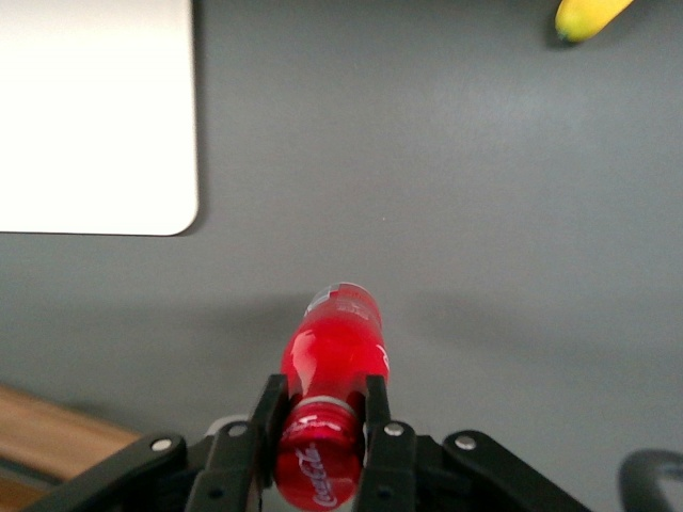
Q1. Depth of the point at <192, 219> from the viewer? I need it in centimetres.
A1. 44.5 cm

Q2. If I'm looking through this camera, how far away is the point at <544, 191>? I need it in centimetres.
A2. 42.5 cm

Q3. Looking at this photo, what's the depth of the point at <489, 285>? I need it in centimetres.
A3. 44.4 cm

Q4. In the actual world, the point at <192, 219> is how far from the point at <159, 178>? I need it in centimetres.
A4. 5.5 cm

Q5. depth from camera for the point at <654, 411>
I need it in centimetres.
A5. 45.7 cm

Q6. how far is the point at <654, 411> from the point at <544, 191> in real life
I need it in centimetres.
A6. 28.1 cm

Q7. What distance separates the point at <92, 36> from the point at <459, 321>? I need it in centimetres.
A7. 48.8 cm

